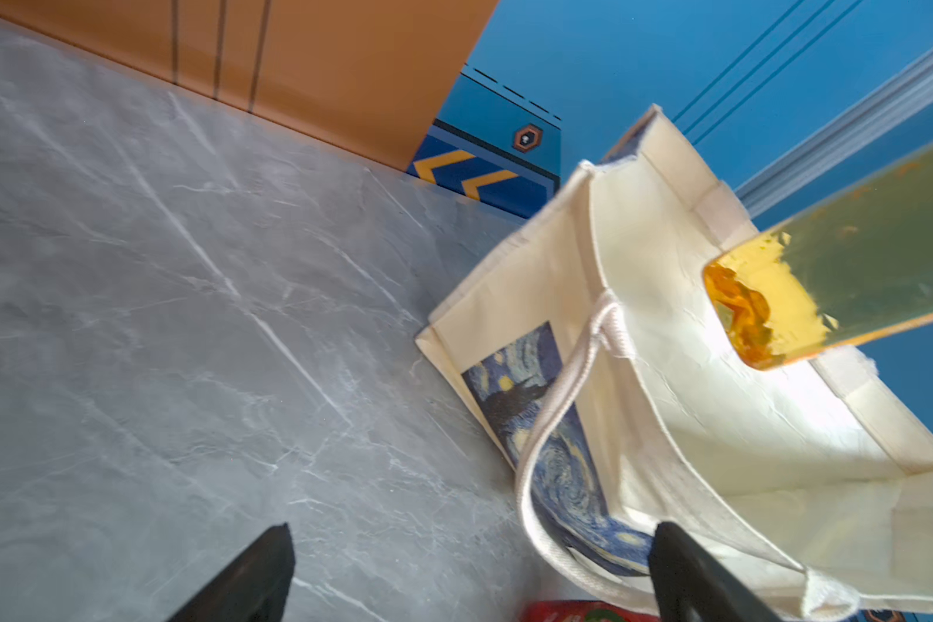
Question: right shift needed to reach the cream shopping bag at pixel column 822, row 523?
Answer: yep

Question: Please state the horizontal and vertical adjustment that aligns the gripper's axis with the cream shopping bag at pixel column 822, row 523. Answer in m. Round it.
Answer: right 0.28 m / down 0.19 m

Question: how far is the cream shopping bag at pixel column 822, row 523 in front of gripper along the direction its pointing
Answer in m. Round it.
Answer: around 0.15 m

